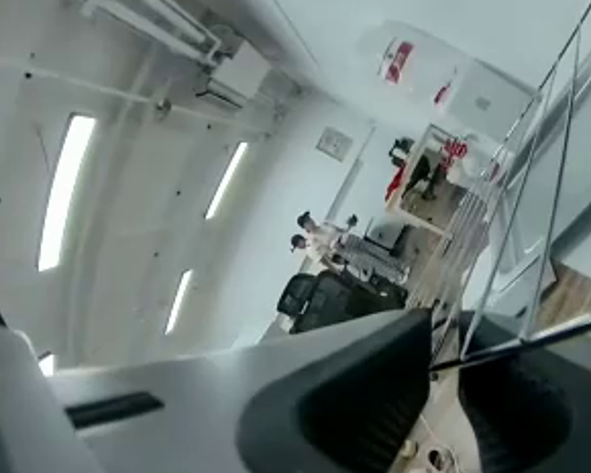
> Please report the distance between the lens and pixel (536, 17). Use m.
0.529m
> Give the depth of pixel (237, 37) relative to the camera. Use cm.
302.9cm
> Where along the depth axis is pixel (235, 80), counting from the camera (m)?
3.396m
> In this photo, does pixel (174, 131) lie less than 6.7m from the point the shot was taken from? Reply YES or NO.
YES
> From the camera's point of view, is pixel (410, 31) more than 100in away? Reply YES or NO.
NO
